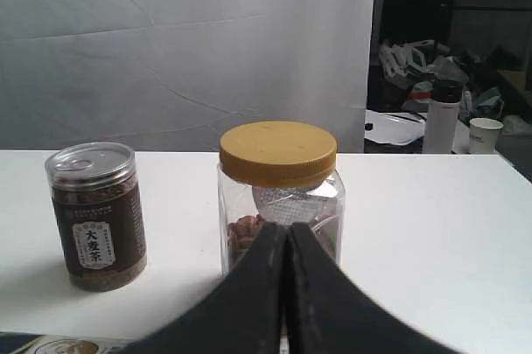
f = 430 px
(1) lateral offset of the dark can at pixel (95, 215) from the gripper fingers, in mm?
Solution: About 162 millimetres left, I think.
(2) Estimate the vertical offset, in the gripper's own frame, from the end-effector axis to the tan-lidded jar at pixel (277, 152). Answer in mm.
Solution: Shift 38 millimetres down.
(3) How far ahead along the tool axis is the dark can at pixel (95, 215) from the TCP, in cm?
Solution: Something like 24.6 centimetres.
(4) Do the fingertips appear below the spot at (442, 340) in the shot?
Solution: No.
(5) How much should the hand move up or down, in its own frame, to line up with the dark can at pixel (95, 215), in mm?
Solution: Move the gripper 111 millimetres down.
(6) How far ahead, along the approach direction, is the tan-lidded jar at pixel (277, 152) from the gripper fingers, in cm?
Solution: About 20.6 centimetres along the axis.
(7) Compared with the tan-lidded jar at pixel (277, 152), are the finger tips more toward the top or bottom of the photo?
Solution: The finger tips are nearer the bottom of the photo than the tan-lidded jar at pixel (277, 152).
